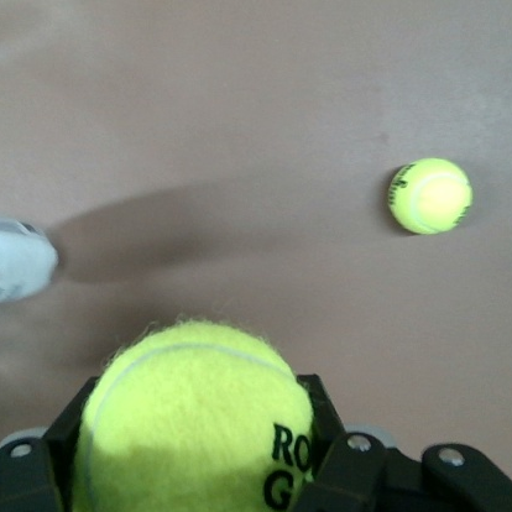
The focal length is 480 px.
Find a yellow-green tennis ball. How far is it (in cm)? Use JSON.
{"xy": [428, 189], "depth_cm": 40.4}
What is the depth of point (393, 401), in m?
0.477
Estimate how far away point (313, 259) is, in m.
0.479
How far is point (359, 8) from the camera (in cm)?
45.6
